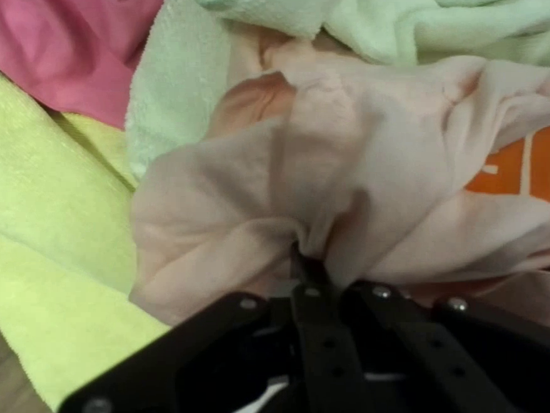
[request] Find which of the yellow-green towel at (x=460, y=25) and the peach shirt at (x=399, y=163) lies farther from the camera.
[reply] the yellow-green towel
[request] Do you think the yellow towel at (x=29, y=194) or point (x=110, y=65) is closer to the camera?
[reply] the yellow towel at (x=29, y=194)
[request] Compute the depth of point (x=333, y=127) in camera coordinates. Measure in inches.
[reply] 5.3 inches
